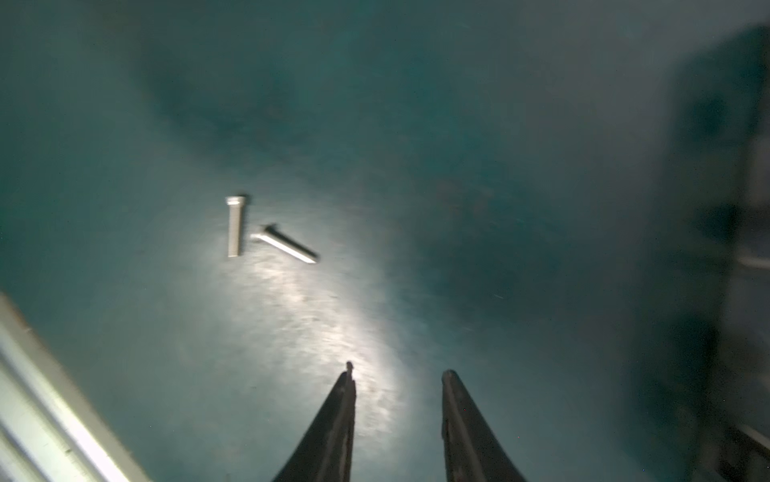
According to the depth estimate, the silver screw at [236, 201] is 168 mm from the camera.
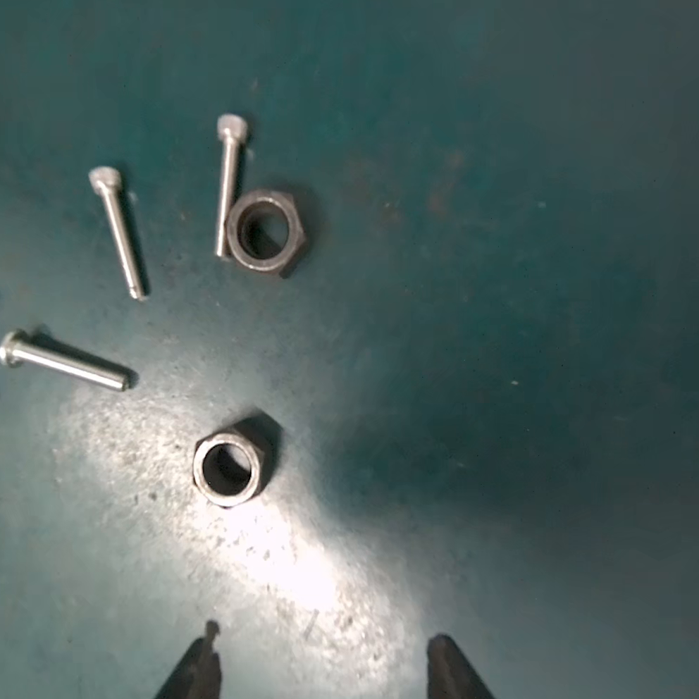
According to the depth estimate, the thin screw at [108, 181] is 140 mm from the camera.
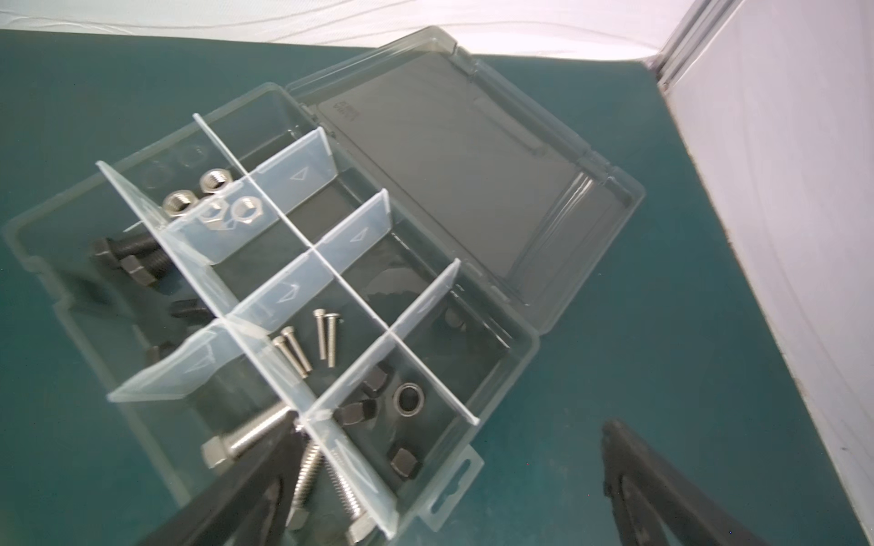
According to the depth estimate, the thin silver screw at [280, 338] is 232 mm from the camera.
